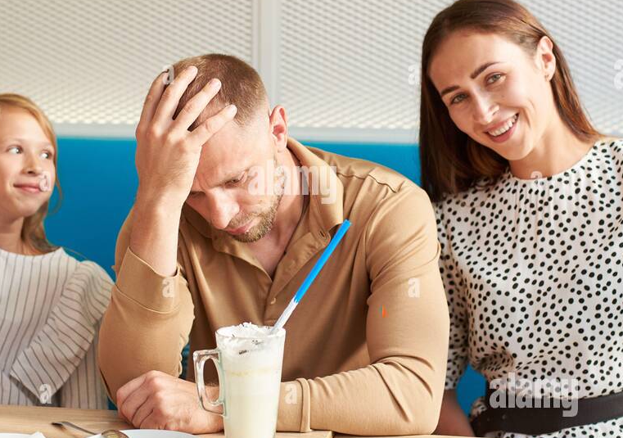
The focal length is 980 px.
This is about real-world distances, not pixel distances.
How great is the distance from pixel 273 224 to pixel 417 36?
915 mm

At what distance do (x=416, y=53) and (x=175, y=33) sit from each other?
1.97ft

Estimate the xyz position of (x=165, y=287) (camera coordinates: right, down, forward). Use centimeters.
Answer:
(-20, 10, 136)

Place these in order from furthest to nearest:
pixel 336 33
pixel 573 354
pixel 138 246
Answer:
pixel 336 33, pixel 573 354, pixel 138 246

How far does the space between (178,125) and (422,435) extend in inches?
21.4

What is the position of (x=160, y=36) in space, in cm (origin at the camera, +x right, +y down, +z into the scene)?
(-38, -46, 244)

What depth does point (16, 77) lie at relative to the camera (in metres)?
2.49

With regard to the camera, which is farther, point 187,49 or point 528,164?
point 187,49

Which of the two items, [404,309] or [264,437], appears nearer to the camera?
[264,437]

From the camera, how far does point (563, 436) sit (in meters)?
1.66

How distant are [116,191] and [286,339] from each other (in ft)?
2.59

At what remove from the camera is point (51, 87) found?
97.6 inches

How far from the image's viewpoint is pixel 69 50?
2.47 m

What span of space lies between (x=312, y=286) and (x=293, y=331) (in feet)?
0.27

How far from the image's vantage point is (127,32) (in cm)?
244

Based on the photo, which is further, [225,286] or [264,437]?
[225,286]

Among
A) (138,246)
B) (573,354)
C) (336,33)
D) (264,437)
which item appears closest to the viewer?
(264,437)

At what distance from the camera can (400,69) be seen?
92.9 inches

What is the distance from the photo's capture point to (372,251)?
1.54 meters

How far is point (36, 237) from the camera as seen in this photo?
6.59 feet

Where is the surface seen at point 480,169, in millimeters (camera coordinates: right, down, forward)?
(312, -92, 1814)

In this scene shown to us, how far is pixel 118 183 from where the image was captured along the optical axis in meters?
2.23

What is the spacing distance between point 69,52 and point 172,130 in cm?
120
